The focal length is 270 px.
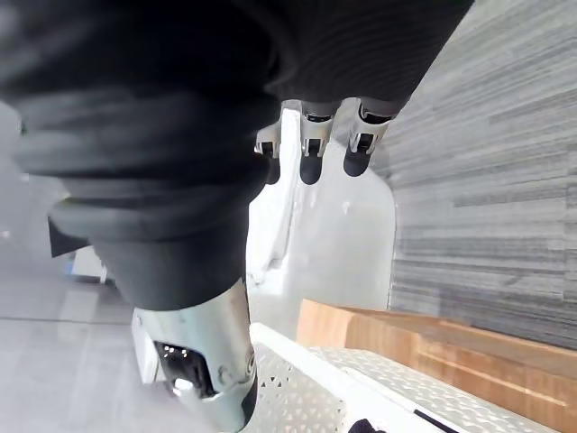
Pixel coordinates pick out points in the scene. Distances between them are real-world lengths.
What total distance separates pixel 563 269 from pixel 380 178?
542mm

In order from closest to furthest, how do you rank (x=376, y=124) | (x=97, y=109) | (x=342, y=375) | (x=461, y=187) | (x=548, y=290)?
1. (x=97, y=109)
2. (x=376, y=124)
3. (x=342, y=375)
4. (x=548, y=290)
5. (x=461, y=187)

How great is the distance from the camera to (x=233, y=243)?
0.205ft

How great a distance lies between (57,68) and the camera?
0.132 feet

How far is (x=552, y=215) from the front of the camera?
1.800 feet

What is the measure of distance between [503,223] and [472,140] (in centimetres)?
23.7

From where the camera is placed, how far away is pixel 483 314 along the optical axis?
621 millimetres

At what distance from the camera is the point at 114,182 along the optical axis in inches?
1.96

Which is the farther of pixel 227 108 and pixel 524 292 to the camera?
pixel 524 292

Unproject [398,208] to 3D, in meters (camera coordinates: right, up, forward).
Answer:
(0.376, 0.055, 0.878)

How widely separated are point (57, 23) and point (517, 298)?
30.41 inches

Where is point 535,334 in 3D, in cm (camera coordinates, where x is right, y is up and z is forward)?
(50.2, -21.5, 53.4)

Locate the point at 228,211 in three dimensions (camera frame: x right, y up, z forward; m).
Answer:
(-0.011, 0.003, 0.057)

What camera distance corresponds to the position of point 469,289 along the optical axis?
657 mm

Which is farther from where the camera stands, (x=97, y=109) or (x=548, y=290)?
(x=548, y=290)

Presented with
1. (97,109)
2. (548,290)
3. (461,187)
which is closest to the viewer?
(97,109)

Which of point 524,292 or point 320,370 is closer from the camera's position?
point 320,370

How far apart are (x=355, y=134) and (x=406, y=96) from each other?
5.7cm

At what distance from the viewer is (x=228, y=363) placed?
67mm

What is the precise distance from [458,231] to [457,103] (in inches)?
14.47

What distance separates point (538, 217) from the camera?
56.8cm

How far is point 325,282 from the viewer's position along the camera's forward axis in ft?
2.254

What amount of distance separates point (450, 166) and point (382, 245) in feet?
0.931
